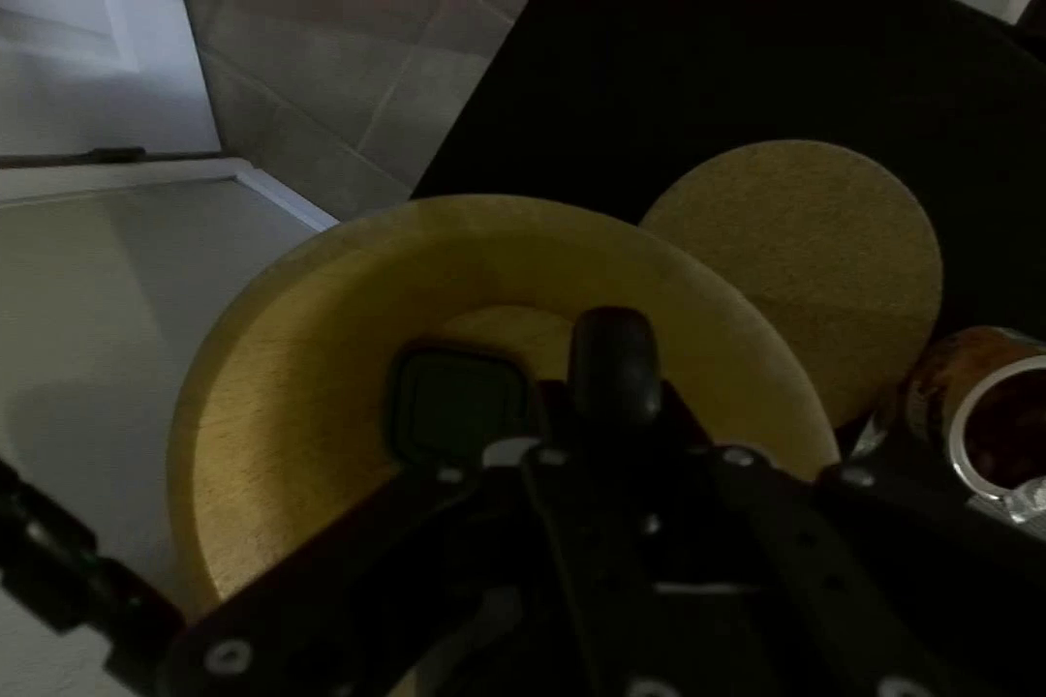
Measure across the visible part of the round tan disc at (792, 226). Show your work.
True span ≈ 16.7 cm
Edge pixels: (722, 154), (917, 355)
Apparent span = √((917 - 722)² + (355 - 154)²) = 280 px
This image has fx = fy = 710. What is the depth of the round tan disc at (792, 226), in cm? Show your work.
Depth = focal length × true span / apparent span = 710 × 16.7 / 280 = 42.3 cm
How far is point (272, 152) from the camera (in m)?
1.208
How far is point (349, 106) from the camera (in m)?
1.164
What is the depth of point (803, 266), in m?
0.413
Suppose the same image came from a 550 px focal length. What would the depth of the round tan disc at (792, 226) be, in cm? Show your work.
Depth = focal length × true span / apparent span = 550 × 16.7 / 280 = 32.8 cm
